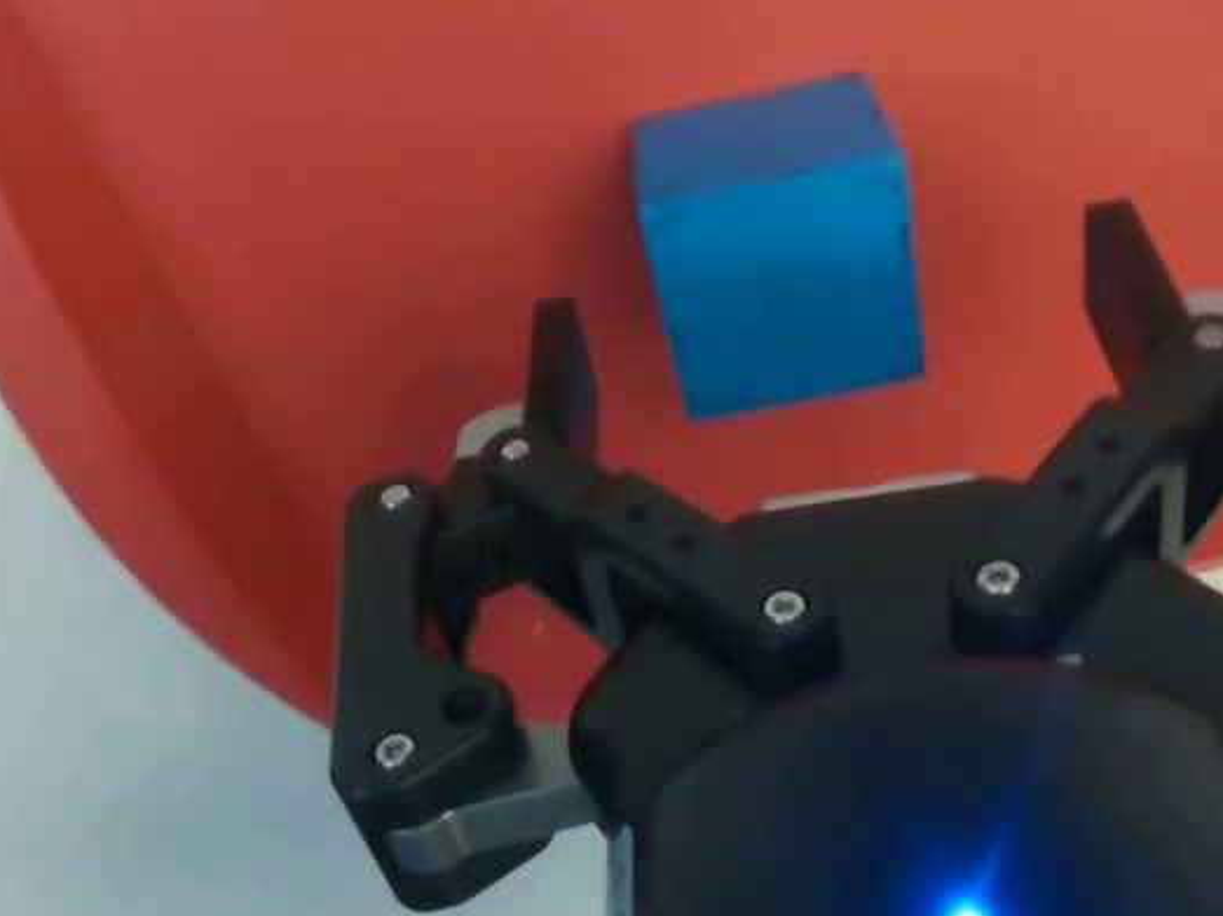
- 6.4cm wide hole, the large blue block near column 779, row 244 pass or not
Options: No | Yes
- Yes
- Distance of the large blue block near column 779, row 244 from the lens?
Options: 66.2cm | 26.2cm | 41.6cm | 16.5cm
- 26.2cm
- What's the range from the camera to the red tray near column 230, row 167?
Options: 30.9cm | 65.8cm
- 30.9cm
